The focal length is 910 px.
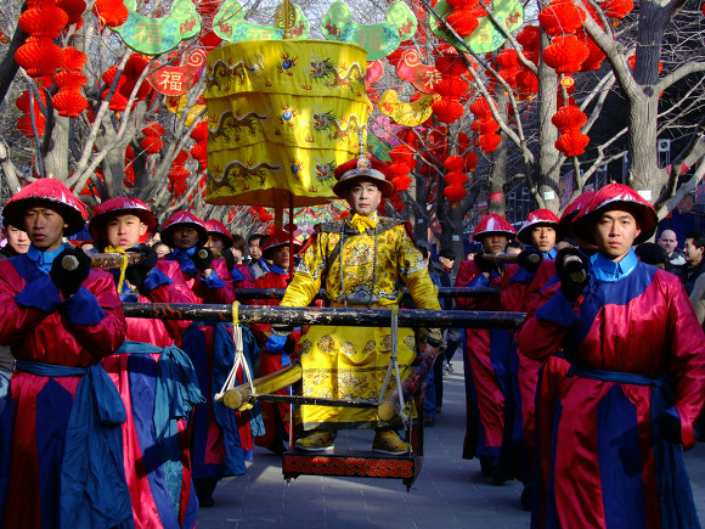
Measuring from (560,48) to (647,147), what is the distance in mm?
1722

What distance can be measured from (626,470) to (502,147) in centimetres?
1777

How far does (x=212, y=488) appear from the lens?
6.97 m

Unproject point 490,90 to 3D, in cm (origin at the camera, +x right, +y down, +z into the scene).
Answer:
(304, -383, 2015)

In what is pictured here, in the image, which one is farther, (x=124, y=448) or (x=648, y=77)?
(x=648, y=77)

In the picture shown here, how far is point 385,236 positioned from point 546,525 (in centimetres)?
235

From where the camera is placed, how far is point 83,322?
397 centimetres

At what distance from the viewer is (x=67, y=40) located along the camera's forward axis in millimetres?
11231

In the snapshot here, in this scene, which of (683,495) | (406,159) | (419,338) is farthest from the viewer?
(406,159)

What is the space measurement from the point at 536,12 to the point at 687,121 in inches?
433

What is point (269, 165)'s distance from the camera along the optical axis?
730 centimetres

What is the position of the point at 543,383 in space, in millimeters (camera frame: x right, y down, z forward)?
(911, 567, 4352)

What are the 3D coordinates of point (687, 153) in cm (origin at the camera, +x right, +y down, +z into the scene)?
(404, -133, 1101)

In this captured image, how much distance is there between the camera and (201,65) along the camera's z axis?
14.7 meters

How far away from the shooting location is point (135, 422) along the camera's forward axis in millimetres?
4933

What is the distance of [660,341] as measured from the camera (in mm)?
3740

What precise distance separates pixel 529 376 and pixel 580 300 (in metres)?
2.87

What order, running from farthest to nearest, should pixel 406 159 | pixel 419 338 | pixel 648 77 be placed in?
pixel 406 159
pixel 648 77
pixel 419 338

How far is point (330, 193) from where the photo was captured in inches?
285

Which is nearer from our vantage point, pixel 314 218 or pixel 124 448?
pixel 124 448

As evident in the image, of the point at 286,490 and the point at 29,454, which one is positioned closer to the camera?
the point at 29,454

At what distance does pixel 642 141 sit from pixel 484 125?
20.2ft

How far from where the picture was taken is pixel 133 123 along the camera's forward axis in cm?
1530
